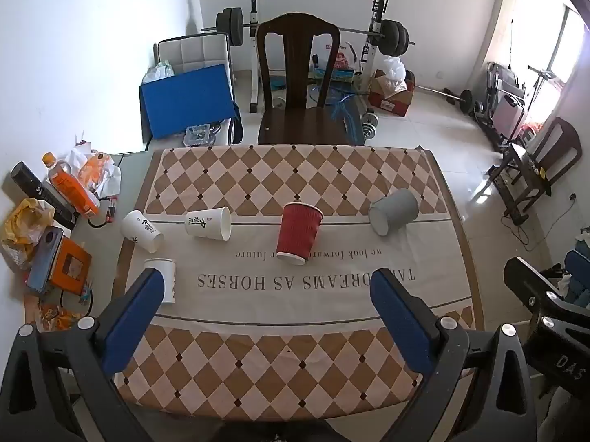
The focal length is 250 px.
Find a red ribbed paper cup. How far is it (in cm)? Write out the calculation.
Location: (301, 218)
Edges: (287, 261), (306, 203)
Size in the image = √((306 − 287)² + (261 − 203)²) = 61 px
Real size ≈ 12.3 cm
Distance from the camera = focal length × real size / size in the image = 250 × 12.3 / 61 = 50.4 cm
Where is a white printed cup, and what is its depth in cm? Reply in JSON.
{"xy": [165, 266], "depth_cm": 46.7}
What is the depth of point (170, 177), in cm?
67.2
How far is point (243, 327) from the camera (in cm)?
44.9
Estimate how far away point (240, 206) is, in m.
0.61
